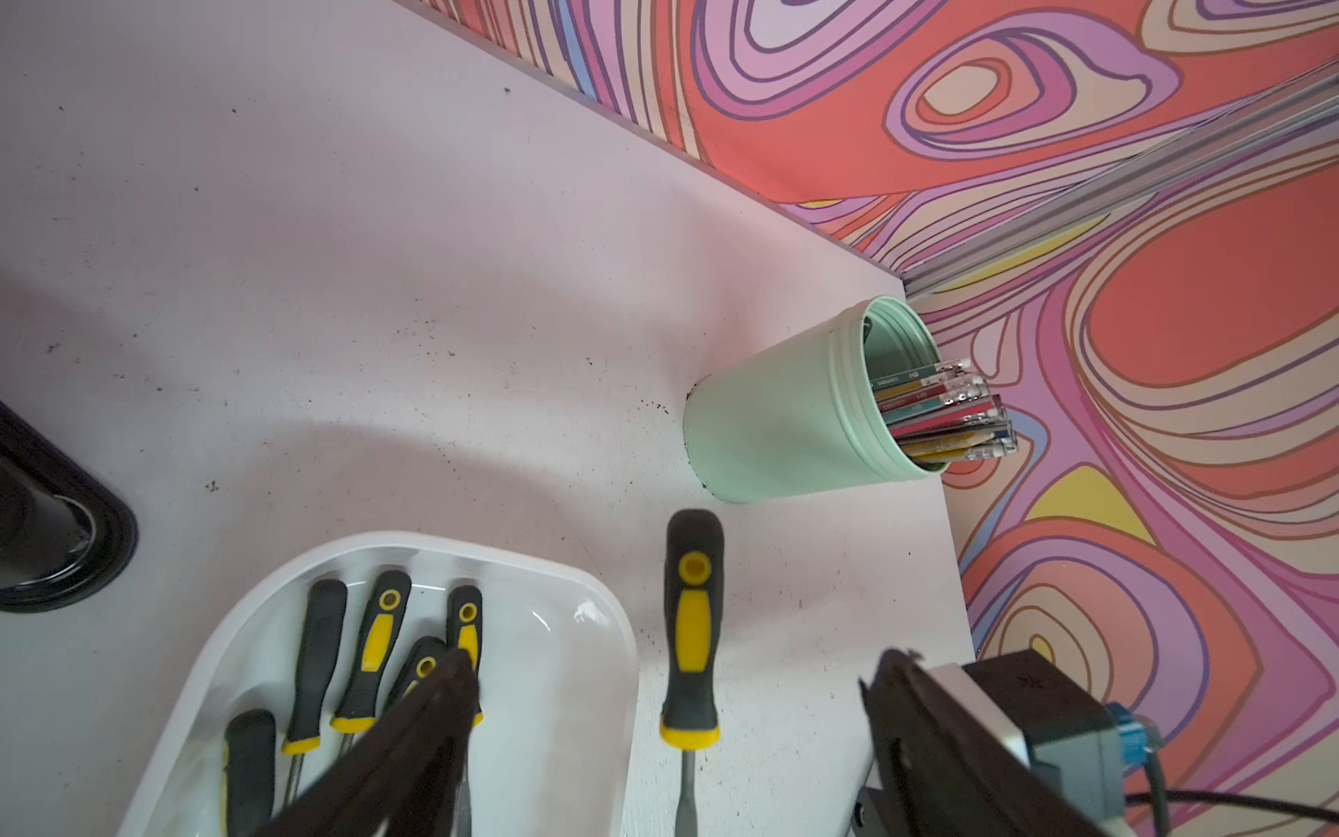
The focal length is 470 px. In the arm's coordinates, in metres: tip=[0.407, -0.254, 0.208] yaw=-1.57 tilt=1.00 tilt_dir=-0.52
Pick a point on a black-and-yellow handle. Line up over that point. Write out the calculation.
Black-and-yellow handle: pixel (383, 617)
Spot straight below the gripper: (447, 629)
Gap right in the picture ≈ -0.029 m
Gap up in the picture ≈ 0.005 m
Picture right, in the arm's axes = (cos(yaw), sin(yaw)) = (cos(-1.57), sin(-1.57)) = (0.001, -1.000)
Picture up, in the arm's axes = (-sin(yaw), cos(yaw)) = (1.000, 0.001)
Move = gap right × picture right + gap up × picture up = -0.029 × (0.001, -1.000) + 0.005 × (1.000, 0.001) = (0.005, 0.029) m
Target = tip + move = (0.407, -0.254) + (0.005, 0.029) = (0.412, -0.225) m
Length of the move = √(0.005² + 0.029²) = 0.029 m
Lined up before moving (within 0.02 m)? 0.029 ≥ 0.02, so no
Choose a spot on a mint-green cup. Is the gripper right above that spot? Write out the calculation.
Mint-green cup: pixel (783, 425)
Spot straight below the gripper: (447, 629)
Gap right in the picture ≈ 0.158 m
Gap up in the picture ≈ 0.107 m
Picture right, in the arm's axes = (cos(yaw), sin(yaw)) = (cos(-1.57), sin(-1.57)) = (0.001, -1.000)
Picture up, in the arm's axes = (-sin(yaw), cos(yaw)) = (1.000, 0.001)
Move = gap right × picture right + gap up × picture up = 0.158 × (0.001, -1.000) + 0.107 × (1.000, 0.001) = (0.107, -0.158) m
Target = tip + move = (0.407, -0.254) + (0.107, -0.158) = (0.514, -0.412) m
Length of the move = √(0.107² + (-0.158)²) = 0.191 m
Lined up (within 0.02 m)? 0.191 ≥ 0.02, so no
